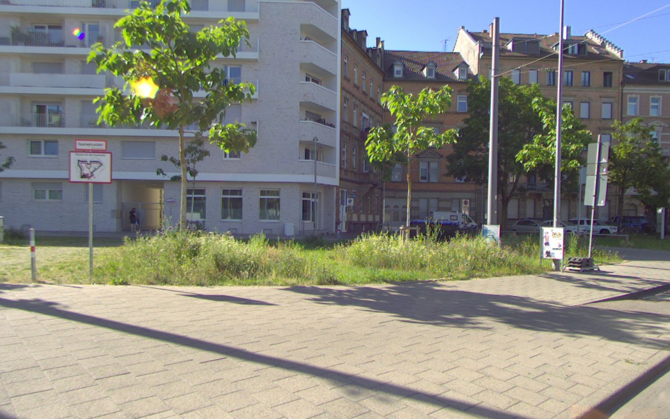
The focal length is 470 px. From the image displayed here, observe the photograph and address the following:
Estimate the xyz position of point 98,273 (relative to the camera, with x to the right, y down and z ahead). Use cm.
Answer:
(-481, 125, 923)

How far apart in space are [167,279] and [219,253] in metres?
1.27

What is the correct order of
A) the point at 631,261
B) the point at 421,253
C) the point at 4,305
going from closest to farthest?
the point at 4,305
the point at 421,253
the point at 631,261

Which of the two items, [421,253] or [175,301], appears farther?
[421,253]

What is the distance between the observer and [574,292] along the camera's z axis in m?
9.51

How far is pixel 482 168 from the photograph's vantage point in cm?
3392

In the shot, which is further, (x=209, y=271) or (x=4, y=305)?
(x=209, y=271)

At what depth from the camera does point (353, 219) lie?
4115 centimetres

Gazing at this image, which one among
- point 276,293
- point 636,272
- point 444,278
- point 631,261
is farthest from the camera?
point 631,261

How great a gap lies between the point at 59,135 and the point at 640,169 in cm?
4376

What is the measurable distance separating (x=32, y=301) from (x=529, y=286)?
9.25 m

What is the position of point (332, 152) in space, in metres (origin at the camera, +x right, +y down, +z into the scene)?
(-0.20, -4.42, 37.48)

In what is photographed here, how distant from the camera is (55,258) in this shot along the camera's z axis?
483 inches

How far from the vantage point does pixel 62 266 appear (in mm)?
10371

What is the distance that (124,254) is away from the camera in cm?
1043

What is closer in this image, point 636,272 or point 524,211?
point 636,272

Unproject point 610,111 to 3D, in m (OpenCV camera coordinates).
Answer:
(30.07, -10.25, 52.30)

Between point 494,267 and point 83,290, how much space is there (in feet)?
31.2

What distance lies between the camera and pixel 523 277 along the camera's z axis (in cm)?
1137

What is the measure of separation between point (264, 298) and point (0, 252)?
36.9 ft

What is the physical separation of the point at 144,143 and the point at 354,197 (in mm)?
16266

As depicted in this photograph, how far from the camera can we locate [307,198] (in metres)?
36.4

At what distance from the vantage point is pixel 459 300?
791 centimetres
